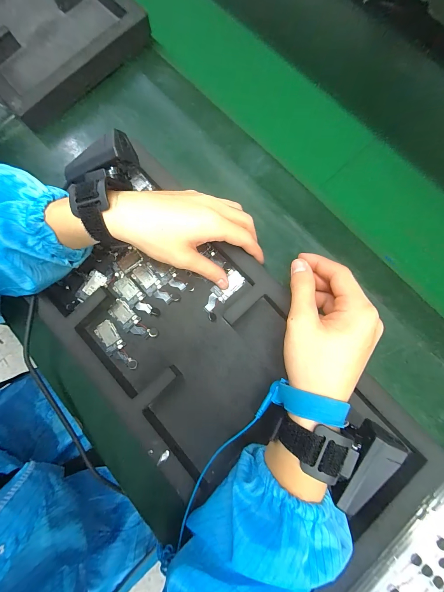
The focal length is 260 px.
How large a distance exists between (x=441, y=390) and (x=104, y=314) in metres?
0.385

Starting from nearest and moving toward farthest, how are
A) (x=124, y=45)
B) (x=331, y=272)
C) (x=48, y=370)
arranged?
1. (x=331, y=272)
2. (x=48, y=370)
3. (x=124, y=45)

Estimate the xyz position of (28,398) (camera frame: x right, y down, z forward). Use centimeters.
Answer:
(-28.2, 14.9, 37.6)

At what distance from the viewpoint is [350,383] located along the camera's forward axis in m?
0.197

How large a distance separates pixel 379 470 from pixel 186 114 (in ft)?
1.496

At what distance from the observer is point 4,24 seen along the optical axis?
37.4 centimetres

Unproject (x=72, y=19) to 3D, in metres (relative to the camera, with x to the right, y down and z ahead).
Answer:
(-0.220, -0.407, 0.379)

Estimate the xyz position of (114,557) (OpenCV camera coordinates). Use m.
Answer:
(-0.138, 0.337, 0.332)

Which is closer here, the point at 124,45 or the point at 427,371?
the point at 427,371

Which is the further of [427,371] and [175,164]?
[175,164]

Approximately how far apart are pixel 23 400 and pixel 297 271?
0.418 meters

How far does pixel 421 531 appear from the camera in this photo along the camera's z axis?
9.32 inches

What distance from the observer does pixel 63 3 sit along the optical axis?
1.243 ft

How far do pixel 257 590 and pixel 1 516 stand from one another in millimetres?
179

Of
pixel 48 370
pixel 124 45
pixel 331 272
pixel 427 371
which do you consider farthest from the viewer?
pixel 124 45

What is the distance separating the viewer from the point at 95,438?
294mm

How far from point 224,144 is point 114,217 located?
205 millimetres

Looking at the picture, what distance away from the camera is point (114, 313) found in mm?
304

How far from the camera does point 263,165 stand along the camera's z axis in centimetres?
34.0

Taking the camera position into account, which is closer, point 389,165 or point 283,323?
point 283,323

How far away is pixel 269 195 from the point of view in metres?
0.331

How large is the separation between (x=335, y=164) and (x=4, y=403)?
56.0 centimetres

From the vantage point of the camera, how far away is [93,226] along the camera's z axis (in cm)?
23.3
